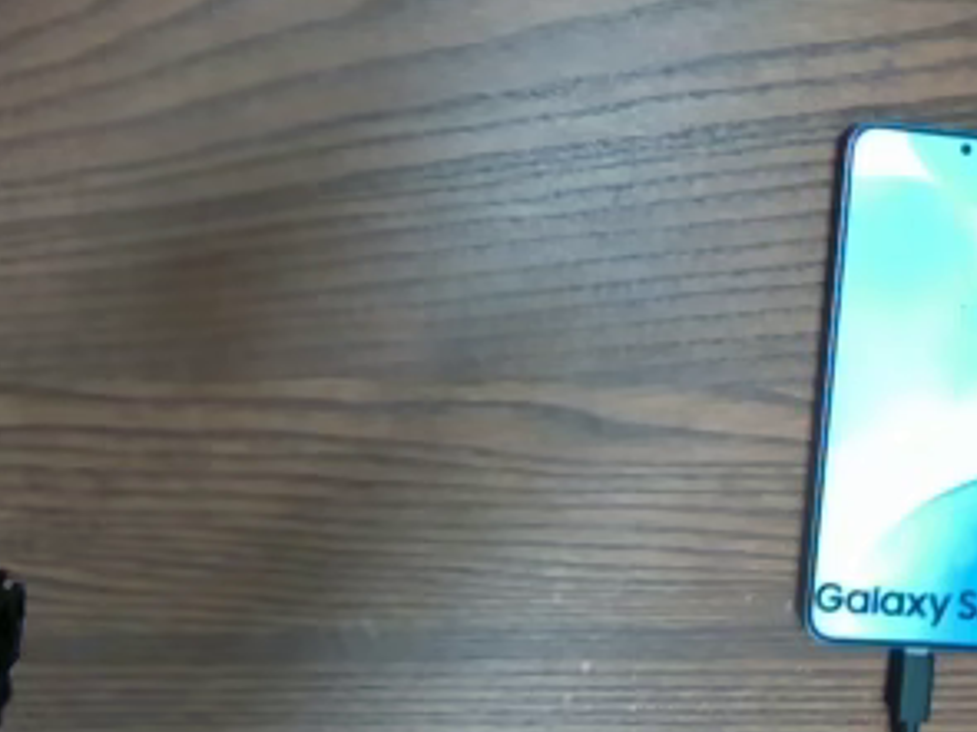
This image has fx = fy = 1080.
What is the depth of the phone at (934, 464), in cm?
33.2
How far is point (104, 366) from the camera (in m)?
0.310
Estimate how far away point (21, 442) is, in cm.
30.8
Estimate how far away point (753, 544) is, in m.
0.331
